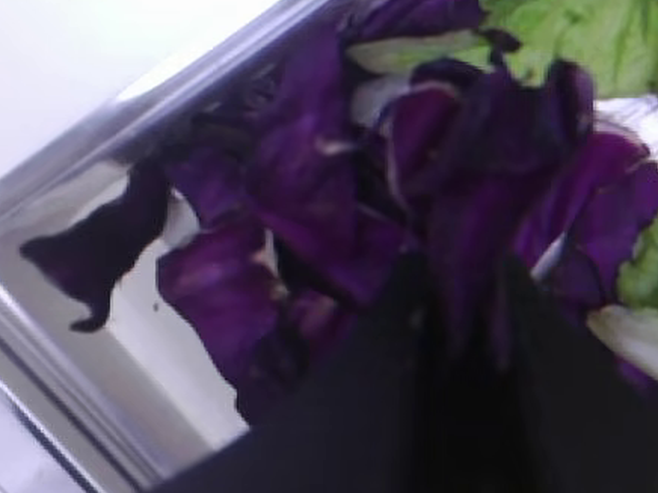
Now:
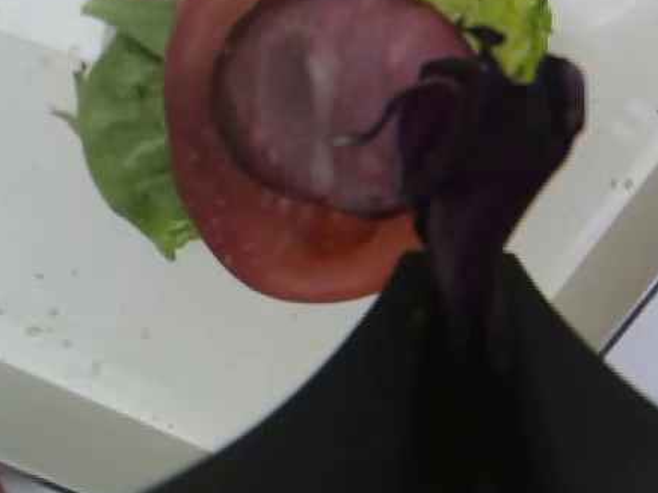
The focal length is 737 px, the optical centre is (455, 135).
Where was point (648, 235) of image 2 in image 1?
out of view
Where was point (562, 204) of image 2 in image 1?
out of view
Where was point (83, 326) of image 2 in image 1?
out of view
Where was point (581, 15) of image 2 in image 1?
out of view
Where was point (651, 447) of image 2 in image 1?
on the gripper
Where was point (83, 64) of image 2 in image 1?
out of view
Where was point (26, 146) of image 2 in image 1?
out of view
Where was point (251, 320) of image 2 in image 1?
out of view
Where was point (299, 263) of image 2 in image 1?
out of view
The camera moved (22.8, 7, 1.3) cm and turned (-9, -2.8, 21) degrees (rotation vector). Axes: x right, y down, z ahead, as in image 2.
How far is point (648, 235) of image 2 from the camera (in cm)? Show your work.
Match in image 1: out of view, so can't triangulate
Depth ≈ 21.4 cm
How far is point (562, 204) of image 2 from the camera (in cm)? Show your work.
Match in image 1: out of view, so can't triangulate
Depth ≈ 22.3 cm
